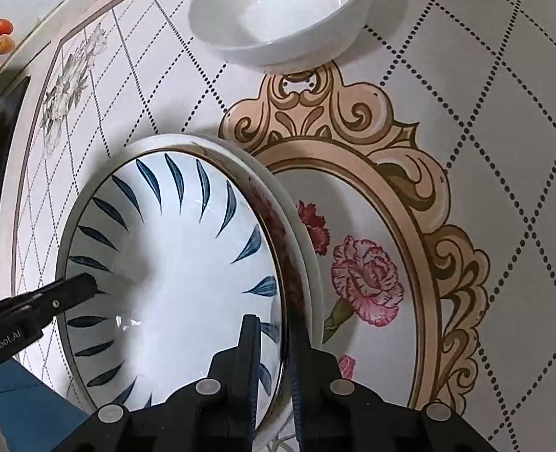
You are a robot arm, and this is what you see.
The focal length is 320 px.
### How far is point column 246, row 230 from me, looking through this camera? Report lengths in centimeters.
approximately 14.8 cm

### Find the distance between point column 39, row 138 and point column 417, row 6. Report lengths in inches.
approximately 17.6 in

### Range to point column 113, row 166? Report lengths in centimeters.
approximately 17.6 cm

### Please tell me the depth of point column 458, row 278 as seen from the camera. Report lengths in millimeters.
approximately 138 mm

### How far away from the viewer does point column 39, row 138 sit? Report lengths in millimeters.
approximately 327 mm

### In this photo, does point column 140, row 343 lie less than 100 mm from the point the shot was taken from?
no

